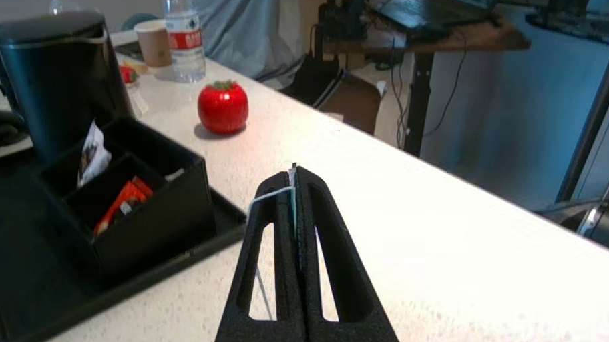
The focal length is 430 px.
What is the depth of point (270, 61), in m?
1.265
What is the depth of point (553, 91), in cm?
135.9
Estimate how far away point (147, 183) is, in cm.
42.6
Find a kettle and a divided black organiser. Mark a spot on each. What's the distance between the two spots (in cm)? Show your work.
Kettle: at (63, 88), depth ≈ 47.3 cm
Divided black organiser: at (54, 278), depth ≈ 41.6 cm
Offset in the image plane ≈ 20.0 cm
Depth offset = 47.3 - 41.6 = 5.7 cm
Straight-line distance = √(offset in the image plane² + depth offset²) = √(20.0² + 5.7²) = 20.8 cm
